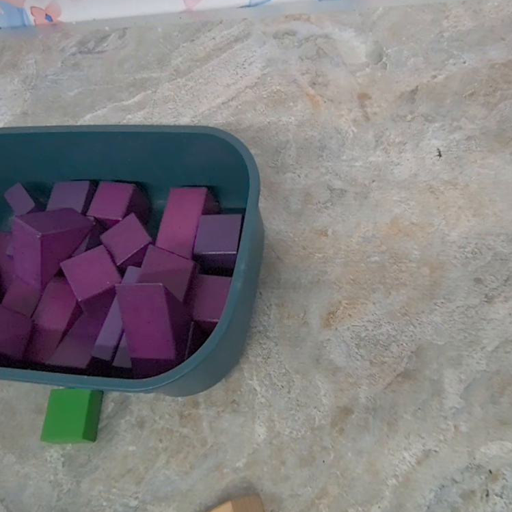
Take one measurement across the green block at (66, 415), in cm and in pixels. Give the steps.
Physical size ≈ 3.4 cm
Opposite edges: (46, 412), (98, 420)
Apparent size = √((98 − 46)² + (420 − 412)²) = 53 px
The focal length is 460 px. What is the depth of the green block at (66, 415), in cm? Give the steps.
Distance = focal length × physical size ÷ apparent size = 460 × 3.4 ÷ 53 = 29.5 cm
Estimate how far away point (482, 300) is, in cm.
31.0
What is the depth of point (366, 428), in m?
0.286
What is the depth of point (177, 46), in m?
0.463
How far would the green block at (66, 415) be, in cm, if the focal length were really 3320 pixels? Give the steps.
Distance = focal length × physical size ÷ apparent size = 3320 × 3.4 ÷ 53 = 213.0 cm
